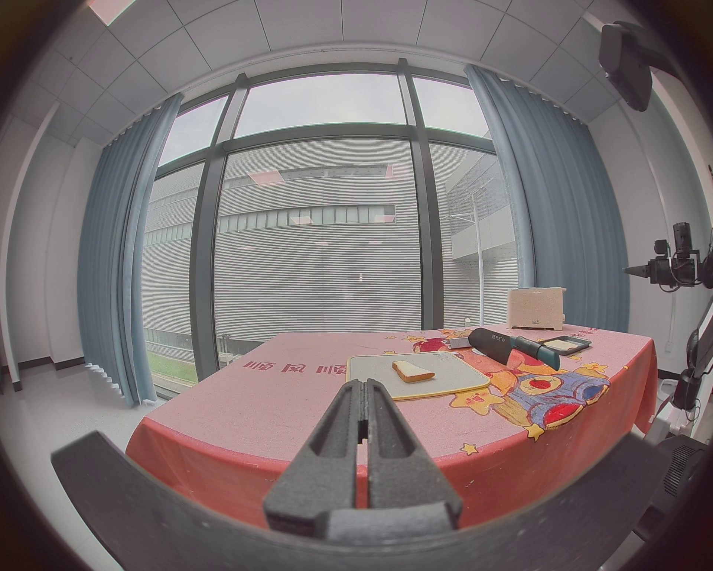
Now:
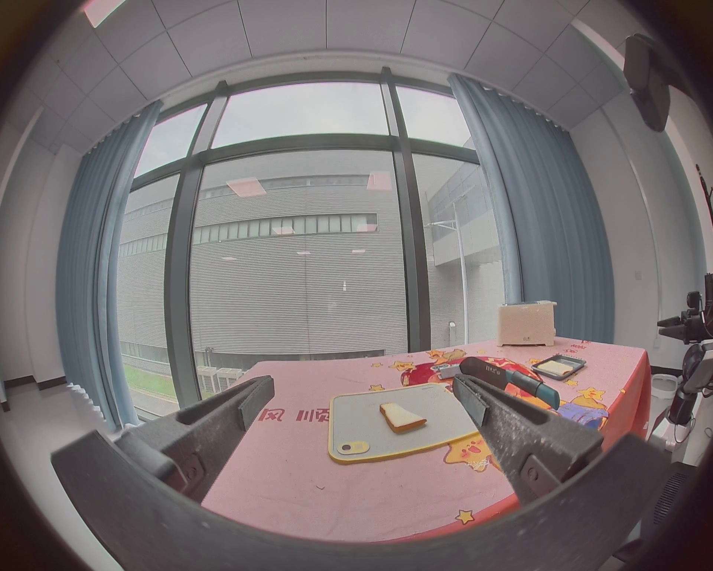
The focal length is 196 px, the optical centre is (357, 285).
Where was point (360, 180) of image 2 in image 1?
[377, 170]
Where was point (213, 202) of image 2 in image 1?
[238, 190]
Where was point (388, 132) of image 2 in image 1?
[405, 121]
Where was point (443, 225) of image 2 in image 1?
[462, 217]
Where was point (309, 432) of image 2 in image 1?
[327, 381]
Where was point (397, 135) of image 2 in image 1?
[415, 125]
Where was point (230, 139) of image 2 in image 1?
[250, 130]
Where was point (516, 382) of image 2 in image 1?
[519, 347]
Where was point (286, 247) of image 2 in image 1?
[305, 236]
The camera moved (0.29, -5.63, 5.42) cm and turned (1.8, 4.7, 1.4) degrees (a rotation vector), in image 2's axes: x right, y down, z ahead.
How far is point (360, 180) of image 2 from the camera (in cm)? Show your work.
Same point in image 1: (377, 170)
Lens distortion: too large to triangulate
Estimated depth ~ 110.5 cm
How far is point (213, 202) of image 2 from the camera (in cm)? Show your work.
Same point in image 1: (238, 190)
Lens distortion: too large to triangulate
Estimated depth ~ 104.2 cm
